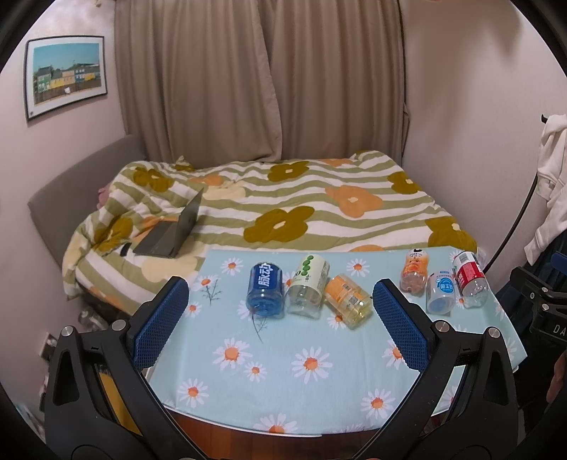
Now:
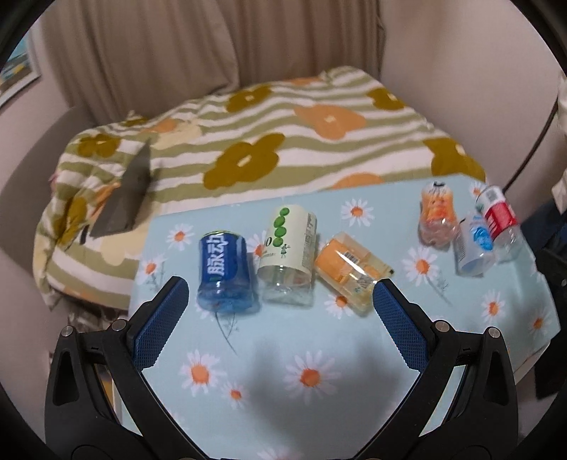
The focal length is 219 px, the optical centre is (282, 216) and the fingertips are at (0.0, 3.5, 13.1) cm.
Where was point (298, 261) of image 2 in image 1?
[315, 285]
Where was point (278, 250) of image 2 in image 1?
[304, 277]
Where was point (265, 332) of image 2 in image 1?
[285, 331]
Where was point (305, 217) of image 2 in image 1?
[322, 262]
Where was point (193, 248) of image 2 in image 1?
[243, 274]
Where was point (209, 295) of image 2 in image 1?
[256, 297]
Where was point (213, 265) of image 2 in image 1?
[262, 280]
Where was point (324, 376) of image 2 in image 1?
[321, 364]
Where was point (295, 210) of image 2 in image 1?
[317, 257]
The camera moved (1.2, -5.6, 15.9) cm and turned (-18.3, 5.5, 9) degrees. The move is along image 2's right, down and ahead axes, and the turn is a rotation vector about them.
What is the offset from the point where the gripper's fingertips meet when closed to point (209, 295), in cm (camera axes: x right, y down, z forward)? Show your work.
In image 1: (256, 297)
Lens distortion: small
Corrected for the turn = (256, 297) rotated by (18.3, -5.5, -9) degrees = (244, 229)
Disparity in y = 229 - 295 = -66 px
Pixels from centre = 229 - 216 = 13 px
Depth = (focal length * move down - pixels from centre * move ahead) / disparity = (219 * (-5.6) - 13 * 15.9) / (-66) = (-1226.4 - 206.7) / (-66) = -1433.1 / (-66) = 21.7 cm
Right of the camera ~ -7.9 cm
Down from the camera ~ 8.7 cm
Offset = (right, down, depth) - fingertips = (-7.9, 8.7, 21.7) - (0.0, 3.5, 13.1) = (-7.9, 5.2, 8.6) cm
Between the fingers? no
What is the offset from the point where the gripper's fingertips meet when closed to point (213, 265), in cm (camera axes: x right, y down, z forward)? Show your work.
In image 1: (262, 280)
Lens distortion: small
Corrected for the turn = (262, 280) rotated by (18.3, -5.5, -9) degrees = (246, 213)
Disparity in y = 213 - 265 = -52 px
Pixels from centre = 213 - 216 = -3 px
Depth = (focal length * move down - pixels from centre * move ahead) / disparity = (219 * (-5.6) - (-3) * 15.9) / (-52) = (-1226.4 - (-47.7)) / (-52) = -1178.7 / (-52) = 22.7 cm
Right of the camera ~ -7.6 cm
Down from the camera ~ 5.4 cm
Offset = (right, down, depth) - fingertips = (-7.6, 5.4, 22.7) - (0.0, 3.5, 13.1) = (-7.6, 1.9, 9.6) cm
Between the fingers? no
